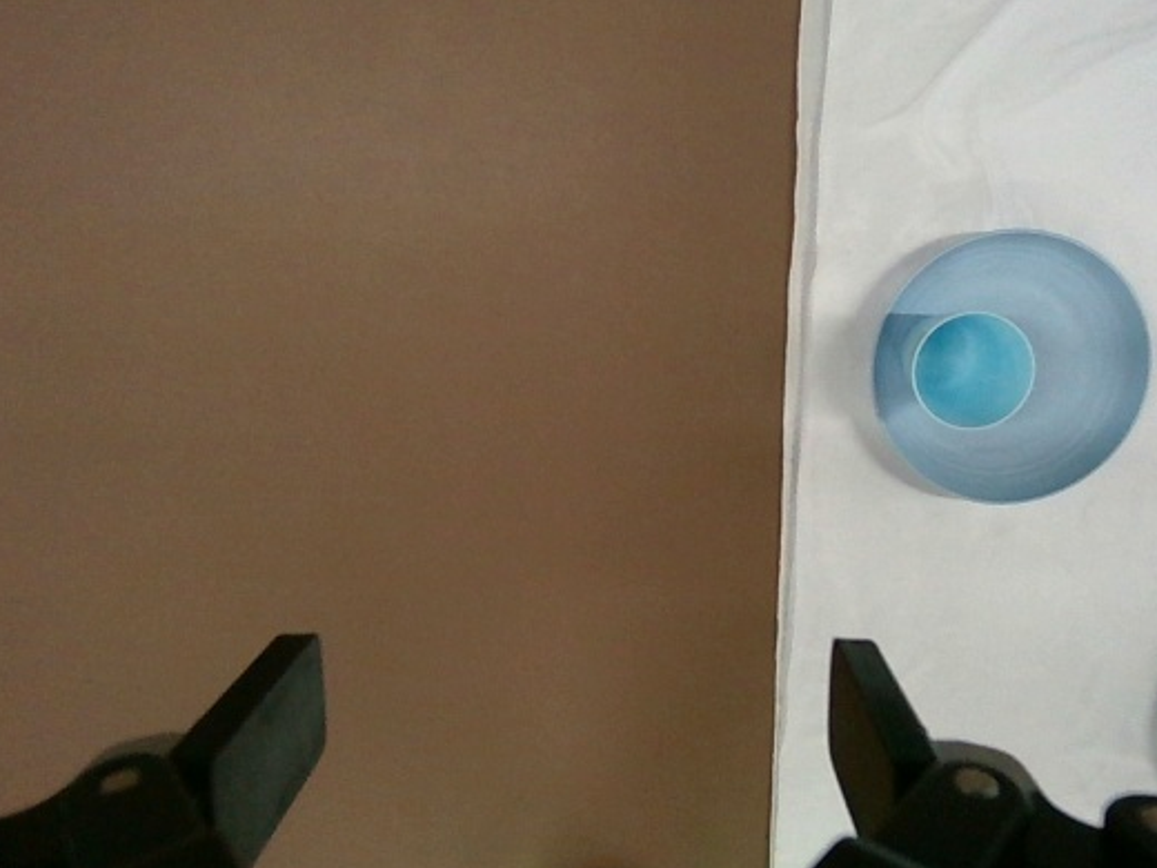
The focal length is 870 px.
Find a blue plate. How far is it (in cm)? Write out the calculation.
Position in the image: (1031, 277)
Opposite edges: (875, 367), (1149, 367)
Size in pixels = 1149 - 875 = 274 px
Real size: about 19.6 cm
Depth = focal length * real size / size in pixels = 870 * 19.6 / 274 = 62.2 cm
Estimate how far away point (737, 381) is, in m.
0.644
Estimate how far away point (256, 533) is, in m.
0.676
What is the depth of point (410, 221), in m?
0.635
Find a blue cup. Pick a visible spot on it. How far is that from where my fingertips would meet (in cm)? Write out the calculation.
Where the fingertips would meet: pixel (575, 689), depth: about 16.4 cm
Blue cup: pixel (971, 366), depth: about 62.9 cm
Ahead = object depth - fingertip depth = 62.9 - 16.4 = 46.5 cm
Right of the fingertips: about 26.0 cm
Down from the fingertips: about -6.0 cm
Total distance = sqrt(ahead^2 + right^2 + down^2) = sqrt(46.5^2 + 26.0^2 + (-6.0)^2) = 53.6 cm
